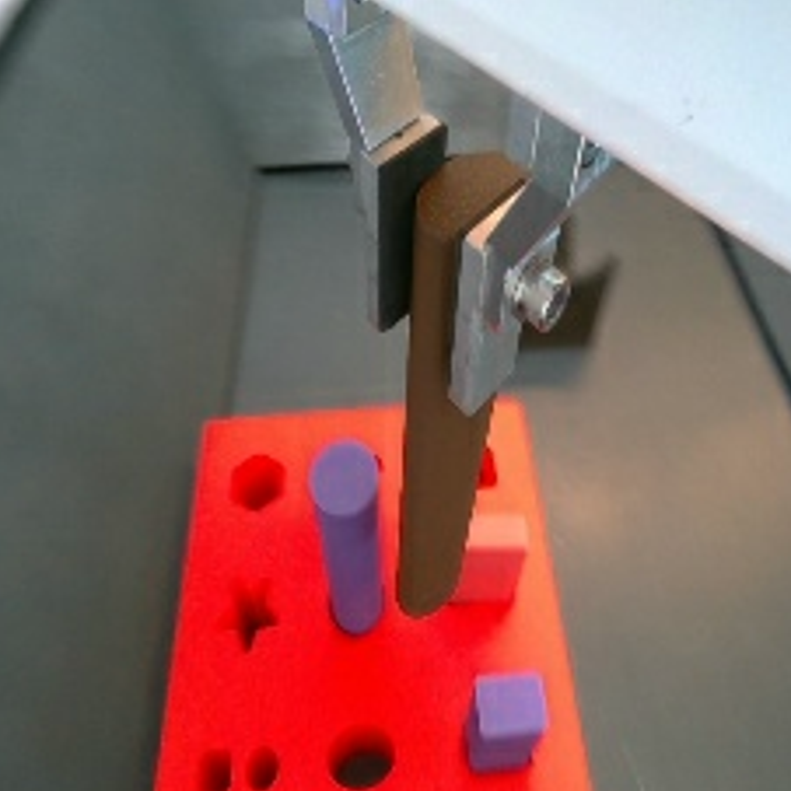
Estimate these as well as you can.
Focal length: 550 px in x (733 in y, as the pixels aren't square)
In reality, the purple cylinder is 2.5 cm wide.
